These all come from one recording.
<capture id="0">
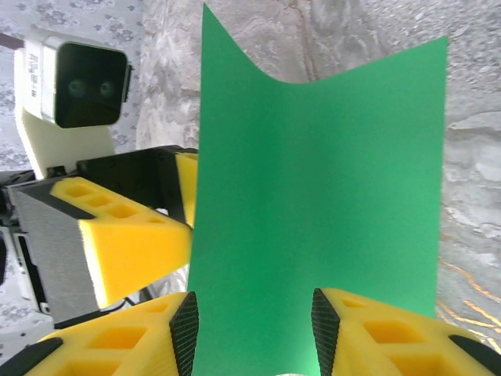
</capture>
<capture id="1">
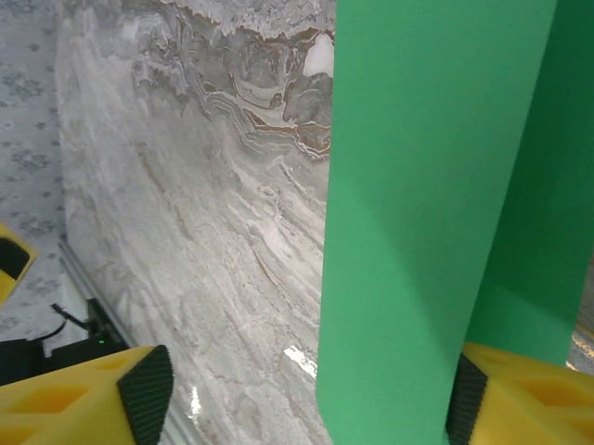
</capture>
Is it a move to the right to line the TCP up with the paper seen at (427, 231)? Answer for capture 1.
Yes.
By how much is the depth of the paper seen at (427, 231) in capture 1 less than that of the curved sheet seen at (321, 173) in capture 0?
10.5 centimetres.
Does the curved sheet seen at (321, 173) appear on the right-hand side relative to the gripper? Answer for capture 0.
Yes.
